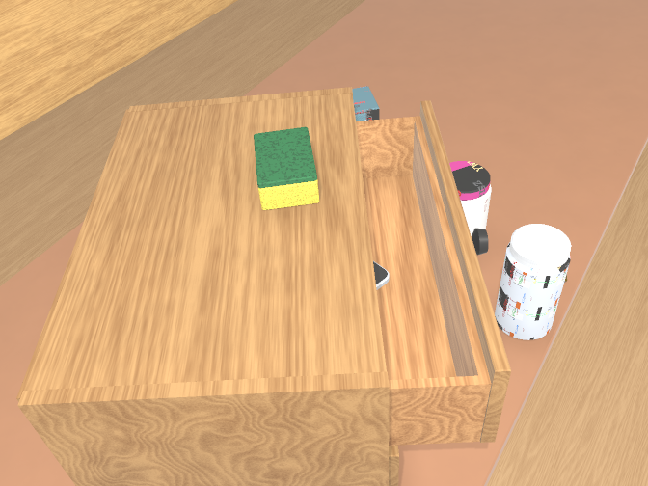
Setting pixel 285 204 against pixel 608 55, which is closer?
pixel 285 204

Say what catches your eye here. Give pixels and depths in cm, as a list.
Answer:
- jar (532, 281): 70.6 cm
- sponge (285, 169): 58.9 cm

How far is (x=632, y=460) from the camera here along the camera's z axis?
5.005 ft

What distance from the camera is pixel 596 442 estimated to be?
1564 mm

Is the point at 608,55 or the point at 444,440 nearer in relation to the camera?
the point at 444,440

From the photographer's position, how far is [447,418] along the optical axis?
1.696 feet

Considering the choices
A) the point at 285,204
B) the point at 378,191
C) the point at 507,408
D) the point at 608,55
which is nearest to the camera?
the point at 285,204

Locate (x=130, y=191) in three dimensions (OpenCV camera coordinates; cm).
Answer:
(-20.0, -5.3, 63.7)

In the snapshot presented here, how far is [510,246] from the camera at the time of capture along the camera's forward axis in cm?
71.7

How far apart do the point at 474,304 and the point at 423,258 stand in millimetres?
182

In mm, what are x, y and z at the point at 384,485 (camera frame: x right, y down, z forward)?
(52, 212, 550)

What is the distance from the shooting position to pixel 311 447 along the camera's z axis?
1.653ft

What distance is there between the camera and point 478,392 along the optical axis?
1.617 ft

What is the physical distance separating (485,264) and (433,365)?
1.038 ft

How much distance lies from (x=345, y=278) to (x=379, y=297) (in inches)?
5.77

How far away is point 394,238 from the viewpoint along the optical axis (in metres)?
0.730

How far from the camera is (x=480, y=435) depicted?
537 millimetres

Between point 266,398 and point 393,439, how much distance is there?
14.2 cm
